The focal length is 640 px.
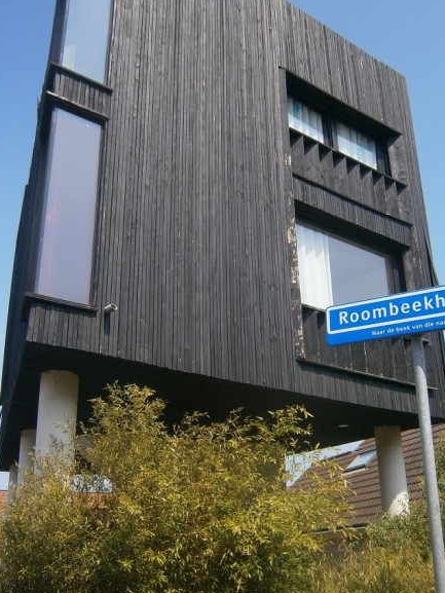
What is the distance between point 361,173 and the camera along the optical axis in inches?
492

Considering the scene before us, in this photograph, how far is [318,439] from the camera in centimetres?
1278

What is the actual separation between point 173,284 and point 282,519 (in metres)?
4.20

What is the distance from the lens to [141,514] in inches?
195

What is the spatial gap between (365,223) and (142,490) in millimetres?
8093

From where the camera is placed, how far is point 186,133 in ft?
32.2

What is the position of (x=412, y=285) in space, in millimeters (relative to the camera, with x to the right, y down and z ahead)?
(3568, -209, 12124)

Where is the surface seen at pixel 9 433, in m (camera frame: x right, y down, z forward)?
(-4.01, 2.58, 12.07)

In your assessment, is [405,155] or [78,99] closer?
[78,99]

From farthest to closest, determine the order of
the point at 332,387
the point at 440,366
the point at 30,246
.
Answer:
the point at 440,366, the point at 332,387, the point at 30,246

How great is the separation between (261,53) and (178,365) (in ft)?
20.5

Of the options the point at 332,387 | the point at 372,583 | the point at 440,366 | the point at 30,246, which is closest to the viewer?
the point at 372,583

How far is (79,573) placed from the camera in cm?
489

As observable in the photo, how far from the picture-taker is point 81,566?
4.93m

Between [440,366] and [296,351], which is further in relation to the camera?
[440,366]

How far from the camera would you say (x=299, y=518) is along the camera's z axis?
5.48 m

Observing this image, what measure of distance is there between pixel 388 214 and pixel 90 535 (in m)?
9.14

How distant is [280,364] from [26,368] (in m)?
3.55

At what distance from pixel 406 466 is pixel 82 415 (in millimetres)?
8523

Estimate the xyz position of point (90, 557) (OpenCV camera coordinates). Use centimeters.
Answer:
(-102, 202, 492)

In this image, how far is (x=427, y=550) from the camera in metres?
7.20

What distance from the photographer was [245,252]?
9.69 m

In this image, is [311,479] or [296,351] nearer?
[311,479]
